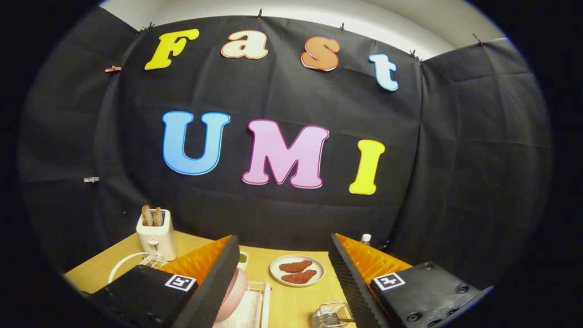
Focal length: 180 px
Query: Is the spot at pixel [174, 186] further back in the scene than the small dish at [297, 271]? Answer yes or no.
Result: Yes.
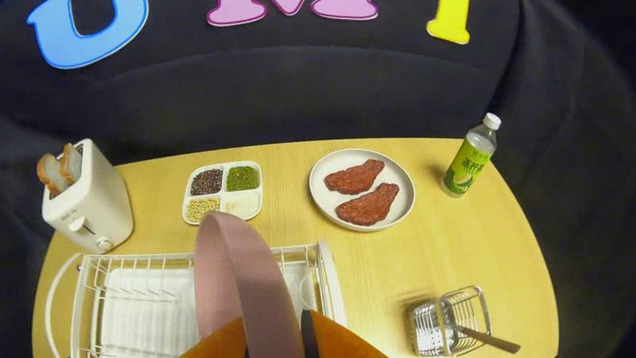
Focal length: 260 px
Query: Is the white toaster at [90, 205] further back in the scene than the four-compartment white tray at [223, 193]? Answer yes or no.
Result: No.
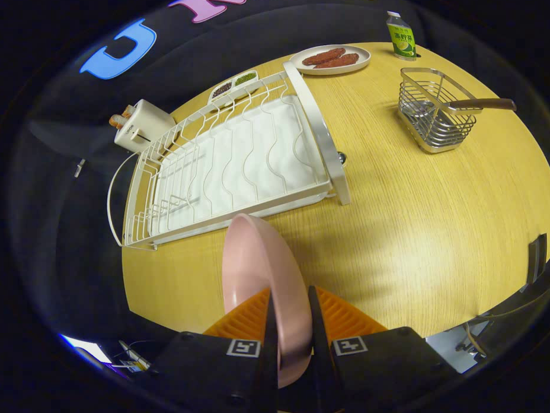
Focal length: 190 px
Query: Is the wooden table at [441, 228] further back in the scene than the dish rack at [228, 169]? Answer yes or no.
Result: No.
